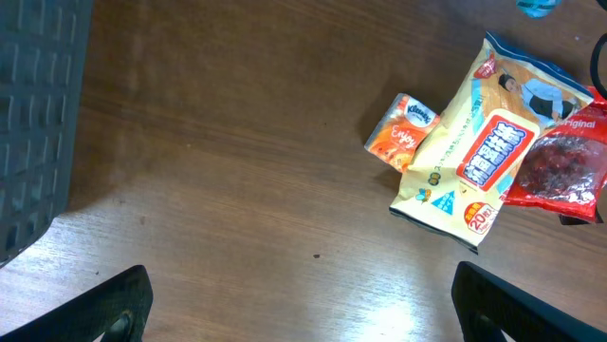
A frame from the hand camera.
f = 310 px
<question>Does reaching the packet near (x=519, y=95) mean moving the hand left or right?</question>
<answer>right</answer>
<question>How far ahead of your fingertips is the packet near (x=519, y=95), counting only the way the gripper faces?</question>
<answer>0.25 m</answer>
